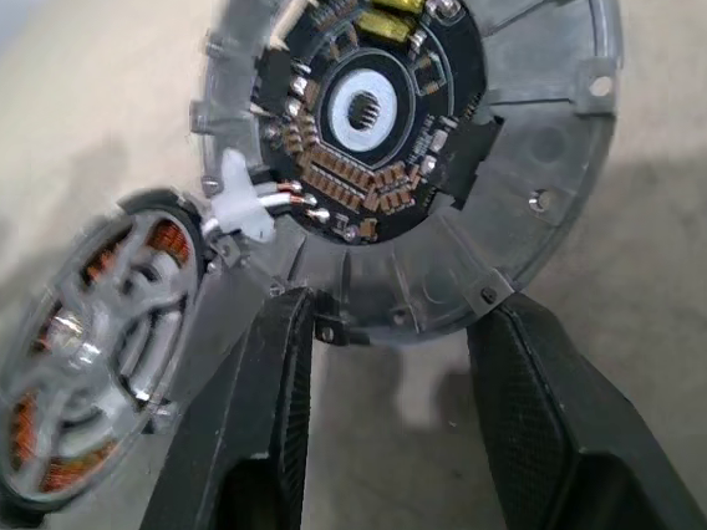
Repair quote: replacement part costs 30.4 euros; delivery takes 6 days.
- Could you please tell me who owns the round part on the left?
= Sorry, the photo can't show that.
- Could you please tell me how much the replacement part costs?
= 30.4 euros
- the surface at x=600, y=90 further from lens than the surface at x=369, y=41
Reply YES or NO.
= NO.
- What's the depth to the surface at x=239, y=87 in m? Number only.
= 0.110
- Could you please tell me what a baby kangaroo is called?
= A baby kangaroo is called a joey.
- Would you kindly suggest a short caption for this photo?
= Gripper holding an opened electronic device
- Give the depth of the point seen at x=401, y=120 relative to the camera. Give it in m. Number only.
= 0.098
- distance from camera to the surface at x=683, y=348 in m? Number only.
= 0.085
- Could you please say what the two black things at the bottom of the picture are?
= They are the two fingers of a gripper.
